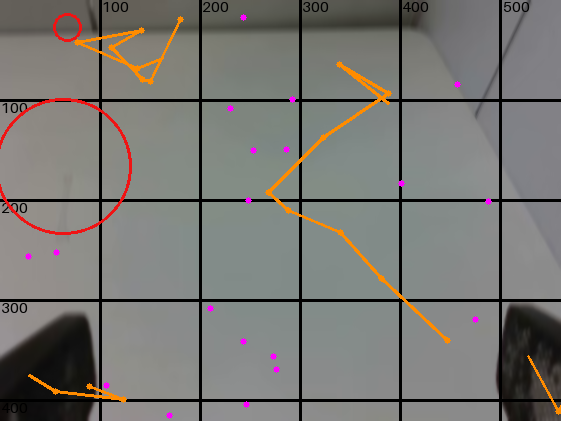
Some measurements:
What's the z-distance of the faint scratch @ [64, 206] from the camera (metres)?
around 0.472 m
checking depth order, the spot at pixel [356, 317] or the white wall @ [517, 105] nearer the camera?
the spot at pixel [356, 317]
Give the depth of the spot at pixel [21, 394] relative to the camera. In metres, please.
around 0.086 m
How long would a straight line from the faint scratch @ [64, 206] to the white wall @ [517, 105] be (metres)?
around 0.429 m
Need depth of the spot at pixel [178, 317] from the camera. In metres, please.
around 0.404 m
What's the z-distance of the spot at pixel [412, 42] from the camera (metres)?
around 0.693 m
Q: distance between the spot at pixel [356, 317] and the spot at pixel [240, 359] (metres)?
around 0.095 m
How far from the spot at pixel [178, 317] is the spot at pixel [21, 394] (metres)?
around 0.324 m
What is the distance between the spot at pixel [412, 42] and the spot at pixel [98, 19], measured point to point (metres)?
around 0.400 m
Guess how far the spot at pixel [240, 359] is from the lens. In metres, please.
around 0.384 m
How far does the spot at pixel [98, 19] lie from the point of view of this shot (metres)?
around 0.680 m
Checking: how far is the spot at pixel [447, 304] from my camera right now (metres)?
around 0.426 m
